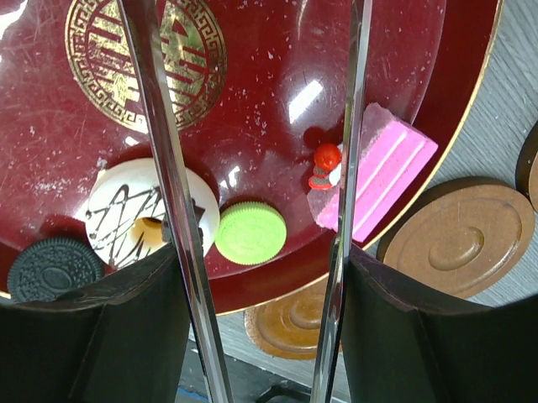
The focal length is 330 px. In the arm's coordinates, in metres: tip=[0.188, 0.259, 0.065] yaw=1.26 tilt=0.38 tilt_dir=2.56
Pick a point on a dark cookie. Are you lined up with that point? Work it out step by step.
Dark cookie: pixel (52, 269)
Going straight down, the gripper lands at: (256, 191)
Error right in the image ≈ -0.113 m
Error up in the image ≈ -0.030 m
Image right, in the arm's axes = (cos(yaw), sin(yaw)) = (cos(1.26), sin(1.26)) = (0.306, 0.952)
Image up, in the arm's axes = (-sin(yaw), cos(yaw)) = (-0.952, 0.306)
Move = error right · image right + error up · image up = -0.113 · (0.306, 0.952) + (-0.030) · (-0.952, 0.306) = (-0.006, -0.117) m
New position = tip + move = (0.188, 0.259) + (-0.006, -0.117) = (0.182, 0.142) m
Length of the move = √((-0.006)² + (-0.117)²) = 0.117 m
Lined up (within 0.02 m)? 0.117 ≥ 0.02, so no
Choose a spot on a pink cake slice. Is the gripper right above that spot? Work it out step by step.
Pink cake slice: pixel (387, 168)
Going straight down, the gripper lands at: (256, 191)
Error right in the image ≈ 0.063 m
Error up in the image ≈ 0.024 m
Image right, in the arm's axes = (cos(yaw), sin(yaw)) = (cos(1.26), sin(1.26)) = (0.306, 0.952)
Image up, in the arm's axes = (-sin(yaw), cos(yaw)) = (-0.952, 0.306)
Move = error right · image right + error up · image up = 0.063 · (0.306, 0.952) + 0.024 · (-0.952, 0.306) = (-0.004, 0.067) m
New position = tip + move = (0.188, 0.259) + (-0.004, 0.067) = (0.184, 0.326) m
Length of the move = √((-0.004)² + 0.067²) = 0.067 m
Lined up (within 0.02 m)? 0.067 ≥ 0.02, so no
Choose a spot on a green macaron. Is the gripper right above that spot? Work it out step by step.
Green macaron: pixel (250, 232)
Going straight down, the gripper lands at: (256, 191)
Error right in the image ≈ -0.005 m
Error up in the image ≈ -0.024 m
Image right, in the arm's axes = (cos(yaw), sin(yaw)) = (cos(1.26), sin(1.26)) = (0.306, 0.952)
Image up, in the arm's axes = (-sin(yaw), cos(yaw)) = (-0.952, 0.306)
Move = error right · image right + error up · image up = -0.005 · (0.306, 0.952) + (-0.024) · (-0.952, 0.306) = (0.021, -0.012) m
New position = tip + move = (0.188, 0.259) + (0.021, -0.012) = (0.209, 0.247) m
Length of the move = √(0.021² + (-0.012)²) = 0.024 m
Lined up (within 0.02 m)? 0.024 ≥ 0.02, so no
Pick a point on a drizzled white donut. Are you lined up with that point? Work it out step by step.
Drizzled white donut: pixel (126, 214)
Going straight down, the gripper lands at: (256, 191)
Error right in the image ≈ -0.063 m
Error up in the image ≈ 0.008 m (as if seen from straight overhead; perspective puts the point's pixel below the landing spot)
Image right, in the arm's axes = (cos(yaw), sin(yaw)) = (cos(1.26), sin(1.26)) = (0.306, 0.952)
Image up, in the arm's axes = (-sin(yaw), cos(yaw)) = (-0.952, 0.306)
Move = error right · image right + error up · image up = -0.063 · (0.306, 0.952) + 0.008 · (-0.952, 0.306) = (-0.027, -0.058) m
New position = tip + move = (0.188, 0.259) + (-0.027, -0.058) = (0.161, 0.201) m
Length of the move = √((-0.027)² + (-0.058)²) = 0.064 m
Lined up (within 0.02 m)? 0.064 ≥ 0.02, so no
